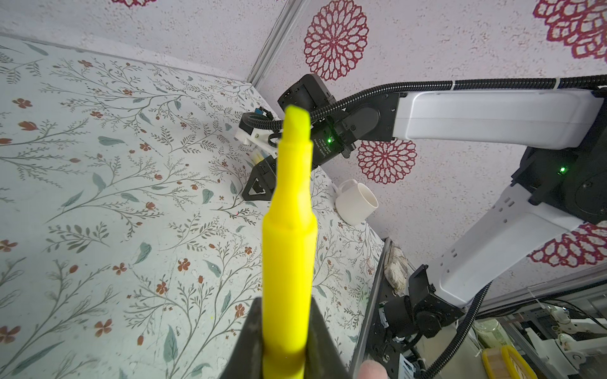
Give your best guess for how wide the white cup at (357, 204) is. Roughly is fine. 13cm
